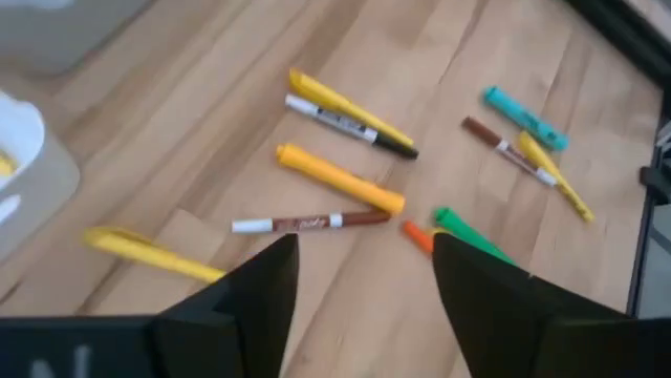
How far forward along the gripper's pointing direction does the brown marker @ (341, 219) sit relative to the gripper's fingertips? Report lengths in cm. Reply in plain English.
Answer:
The axial distance from the jaws to the brown marker @ (341, 219) is 16.9 cm.
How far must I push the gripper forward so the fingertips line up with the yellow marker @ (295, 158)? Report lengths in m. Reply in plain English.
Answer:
Along the tool axis, the yellow marker @ (295, 158) sits beyond the tool tip by 0.181 m.
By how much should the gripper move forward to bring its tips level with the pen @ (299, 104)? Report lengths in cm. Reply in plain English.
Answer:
The pen @ (299, 104) lies ahead of the gripper tips, along the gripper axis, by 21.6 cm.
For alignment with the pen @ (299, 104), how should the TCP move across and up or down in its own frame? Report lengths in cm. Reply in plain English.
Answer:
Aligning the claw with the pen @ (299, 104) in the gripper's frame takes 4.6 cm to the left and 2.5 cm up.
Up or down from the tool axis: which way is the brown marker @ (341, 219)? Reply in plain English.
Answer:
In gripper coordinates, the vertical direction toward the brown marker @ (341, 219) is down.
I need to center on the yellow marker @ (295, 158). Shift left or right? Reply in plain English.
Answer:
To reach the yellow marker @ (295, 158), the hand has to go left.
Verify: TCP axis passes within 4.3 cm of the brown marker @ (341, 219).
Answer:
No.
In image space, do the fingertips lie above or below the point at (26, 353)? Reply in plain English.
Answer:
In the picture, the fingertips are above the point at (26, 353).
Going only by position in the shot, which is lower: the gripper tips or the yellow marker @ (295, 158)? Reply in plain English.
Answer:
In the shot, the gripper tips appear lower than the yellow marker @ (295, 158).
